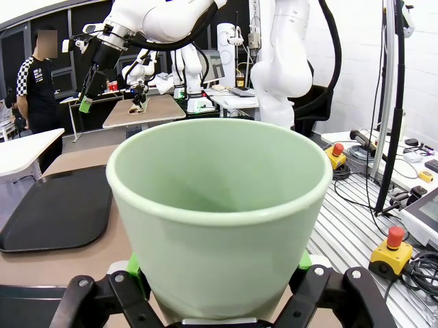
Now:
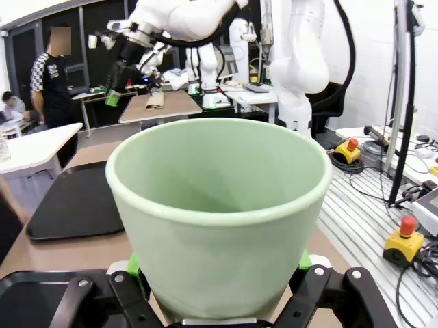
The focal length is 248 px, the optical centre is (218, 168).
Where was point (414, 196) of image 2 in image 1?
[402, 203]
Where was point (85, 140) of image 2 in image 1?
[71, 145]
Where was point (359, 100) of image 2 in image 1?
[347, 103]
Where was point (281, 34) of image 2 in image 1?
[269, 38]
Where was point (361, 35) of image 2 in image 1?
[349, 38]
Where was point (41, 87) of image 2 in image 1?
[25, 92]
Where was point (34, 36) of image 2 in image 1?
[23, 39]
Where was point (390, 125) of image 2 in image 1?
[377, 129]
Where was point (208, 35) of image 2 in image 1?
[183, 37]
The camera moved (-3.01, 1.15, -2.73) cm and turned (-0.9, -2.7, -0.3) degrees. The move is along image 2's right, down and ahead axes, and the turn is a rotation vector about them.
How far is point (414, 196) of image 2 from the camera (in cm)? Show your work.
Same point in image 1: (402, 203)
Lens distortion: too large to triangulate
Depth ≈ 61.5 cm
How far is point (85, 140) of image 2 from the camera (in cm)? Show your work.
Same point in image 1: (71, 145)
Lens distortion: too large to triangulate
Depth ≈ 369.6 cm
